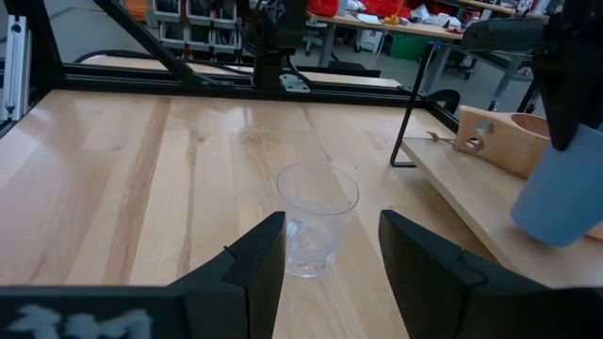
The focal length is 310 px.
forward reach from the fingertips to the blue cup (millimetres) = 150
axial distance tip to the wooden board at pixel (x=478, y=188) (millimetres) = 244
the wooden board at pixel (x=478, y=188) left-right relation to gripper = right
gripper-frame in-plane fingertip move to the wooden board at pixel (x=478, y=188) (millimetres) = right by 204; down by 95
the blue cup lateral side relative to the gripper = right
